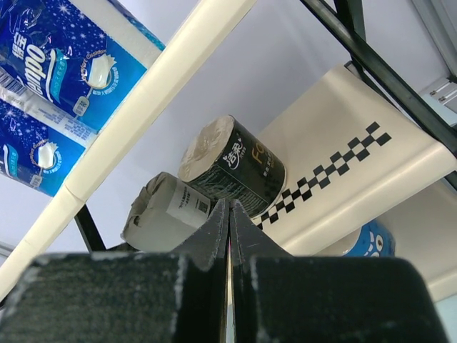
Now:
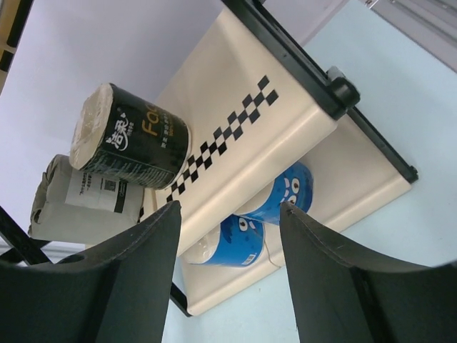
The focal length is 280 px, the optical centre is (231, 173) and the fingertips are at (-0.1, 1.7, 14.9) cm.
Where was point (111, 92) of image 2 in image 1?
[232, 120]
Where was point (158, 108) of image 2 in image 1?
[262, 143]
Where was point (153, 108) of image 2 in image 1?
[259, 141]
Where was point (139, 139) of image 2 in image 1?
[247, 164]
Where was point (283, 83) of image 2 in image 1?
[396, 127]
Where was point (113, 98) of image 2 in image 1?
[233, 125]
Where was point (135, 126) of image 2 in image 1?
[246, 151]
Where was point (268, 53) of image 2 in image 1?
[383, 101]
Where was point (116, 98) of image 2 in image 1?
[235, 125]
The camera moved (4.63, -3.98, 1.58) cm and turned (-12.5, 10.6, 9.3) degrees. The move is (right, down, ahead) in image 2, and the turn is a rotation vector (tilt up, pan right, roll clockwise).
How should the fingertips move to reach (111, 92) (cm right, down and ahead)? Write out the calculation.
In image 1: (232, 120)
Lens distortion: small
With the camera's turn undone = (232, 120) rotated by (12.5, -10.6, -9.3) degrees = (163, 56)
Disparity in x = 163 - 111 = 52 px
Pixels from centre = 163 - 231 = -68 px
Depth = (focal length × move right - pixels from centre × move ahead) / disparity = (280 × 4.63 - (-68) × 1.58) / 52 = (1296.4 - (-107.44)) / 52 = 1403.84 / 52 = 27.0 cm
Right of the camera ≈ -11.8 cm
Down from the camera ≈ -7.9 cm
Offset = (right, down, depth) - fingertips = (-11.8, -7.9, 27.0) - (-0.1, 1.7, 14.9) = (-11.7, -9.6, 12.1) cm
Between the fingers? no
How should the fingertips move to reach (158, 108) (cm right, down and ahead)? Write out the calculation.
In image 1: (262, 143)
Lens distortion: small
With the camera's turn undone = (262, 143) rotated by (12.5, -10.6, -9.3) degrees = (200, 78)
Disparity in x = 200 - 158 = 42 px
Pixels from centre = 200 - 231 = -31 px
Depth = (focal length × move right - pixels from centre × move ahead) / disparity = (280 × 4.63 - (-31) × 1.58) / 42 = (1296.4 - (-48.98)) / 42 = 1345.38 / 42 = 32.0 cm
Right of the camera = (x - centre x) × depth / focal length = (158 - 231) × 32.0 / 280 = -8.3 cm
Down from the camera = (y - centre y) × depth / focal length = (108 - 173) × 32.0 / 280 = -7.4 cm
Offset = (right, down, depth) - fingertips = (-8.3, -7.4, 32.0) - (-0.1, 1.7, 14.9) = (-8.2, -9.1, 17.1) cm
Between the fingers? no
